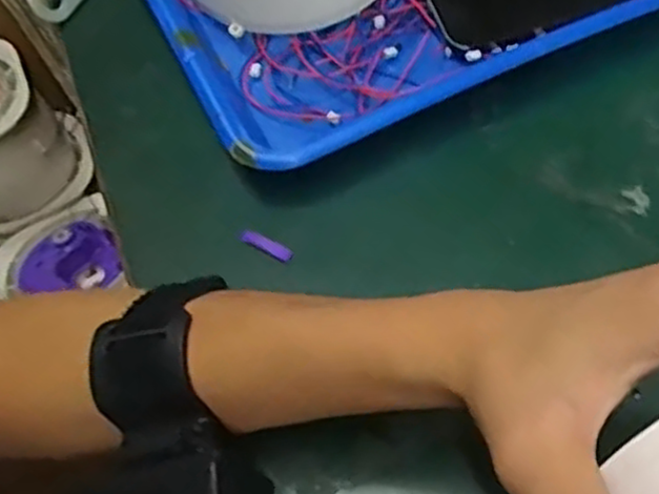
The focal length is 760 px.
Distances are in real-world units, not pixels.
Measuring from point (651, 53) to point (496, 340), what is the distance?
0.258m

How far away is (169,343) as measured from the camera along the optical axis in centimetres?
28.5

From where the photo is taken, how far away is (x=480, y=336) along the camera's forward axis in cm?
23.4

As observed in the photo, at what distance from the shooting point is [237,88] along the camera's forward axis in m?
0.426

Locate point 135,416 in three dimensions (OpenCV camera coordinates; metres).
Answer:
(-0.065, 0.061, 0.291)

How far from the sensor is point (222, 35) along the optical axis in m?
0.446

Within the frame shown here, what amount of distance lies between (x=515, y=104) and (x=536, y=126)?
0.016 m

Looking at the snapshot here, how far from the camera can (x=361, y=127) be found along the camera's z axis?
0.389 metres

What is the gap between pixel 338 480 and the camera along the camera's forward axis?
1.013 feet

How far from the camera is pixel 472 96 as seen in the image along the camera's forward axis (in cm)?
39.6

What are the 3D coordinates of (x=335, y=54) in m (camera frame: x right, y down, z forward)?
(0.008, -0.105, 0.437)

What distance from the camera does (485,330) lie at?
0.234 m

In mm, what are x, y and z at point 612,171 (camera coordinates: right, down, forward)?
(149, -40, 378)

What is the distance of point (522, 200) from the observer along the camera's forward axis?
38.7 centimetres
